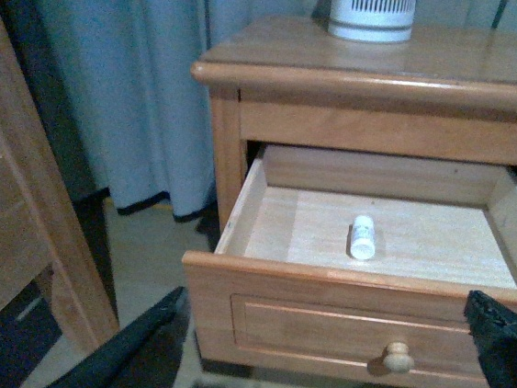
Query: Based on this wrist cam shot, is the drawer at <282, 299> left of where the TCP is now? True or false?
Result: True
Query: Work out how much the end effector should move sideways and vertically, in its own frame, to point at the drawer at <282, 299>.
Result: Left by 0.018 m; down by 0.131 m
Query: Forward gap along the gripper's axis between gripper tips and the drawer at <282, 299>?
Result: 0.151 m
